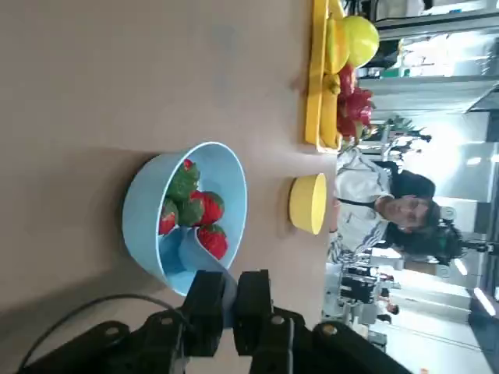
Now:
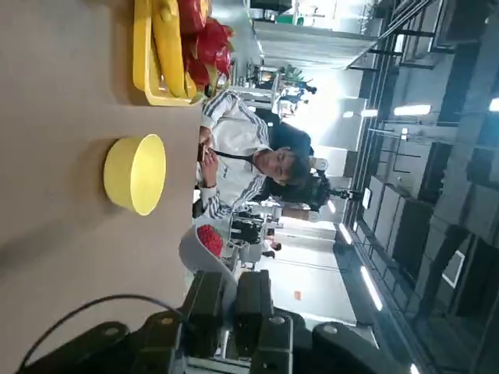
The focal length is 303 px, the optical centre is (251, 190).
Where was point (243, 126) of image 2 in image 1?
[364, 175]
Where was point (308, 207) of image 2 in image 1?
[435, 260]
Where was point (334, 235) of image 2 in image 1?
[469, 304]
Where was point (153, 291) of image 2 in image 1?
[304, 312]
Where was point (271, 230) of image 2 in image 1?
[386, 290]
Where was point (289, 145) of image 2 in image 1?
[414, 192]
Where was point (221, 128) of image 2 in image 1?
[343, 177]
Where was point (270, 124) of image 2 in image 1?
[389, 173]
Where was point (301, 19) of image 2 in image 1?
[407, 70]
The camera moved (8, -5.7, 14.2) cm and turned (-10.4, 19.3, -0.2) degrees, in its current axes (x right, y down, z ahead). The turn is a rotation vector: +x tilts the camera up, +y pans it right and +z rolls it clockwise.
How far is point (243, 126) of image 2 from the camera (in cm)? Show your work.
Same point in image 1: (364, 175)
Lens distortion: small
Without the rotation = (364, 175) rotated by (10.4, -19.3, 0.2) degrees = (258, 121)
Disparity in x = 258 - 243 = 15 px
Pixels from centre = 258 - 251 = 7 px
Depth = (focal length × move right - pixels from centre × move ahead) / disparity = (303 × 8 - 7 × 14.2) / 15 = (2424 - 99.4) / 15 = 2324.6 / 15 = 155.0 cm
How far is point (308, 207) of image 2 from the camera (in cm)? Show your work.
Same point in image 1: (435, 260)
Lens distortion: small
Without the rotation = (435, 260) rotated by (10.4, -19.3, 0.2) degrees = (312, 199)
Disparity in y = 199 - 207 = -8 px, too small to triangulate
Depth ≈ 247.1 cm
